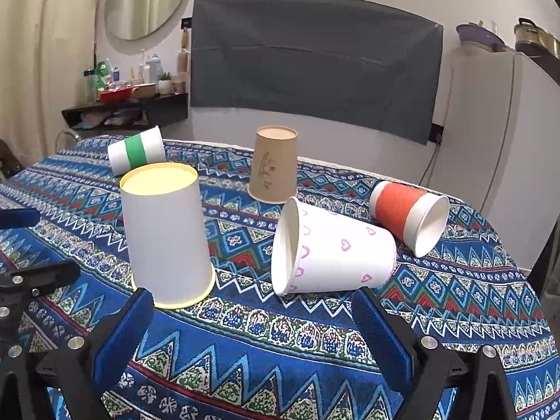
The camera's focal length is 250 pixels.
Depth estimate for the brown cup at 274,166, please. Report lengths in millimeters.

296 millimeters.

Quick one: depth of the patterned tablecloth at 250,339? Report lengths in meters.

Looks like 0.16 meters.

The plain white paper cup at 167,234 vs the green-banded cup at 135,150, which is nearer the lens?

I'd say the plain white paper cup.

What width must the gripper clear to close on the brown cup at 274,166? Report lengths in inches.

Around 2 inches, I'd say.

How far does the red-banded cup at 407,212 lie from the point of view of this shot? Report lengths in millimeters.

The red-banded cup at 407,212 sits about 236 millimeters away.

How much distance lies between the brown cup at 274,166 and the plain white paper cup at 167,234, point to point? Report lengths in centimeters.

That's roughly 18 centimeters.

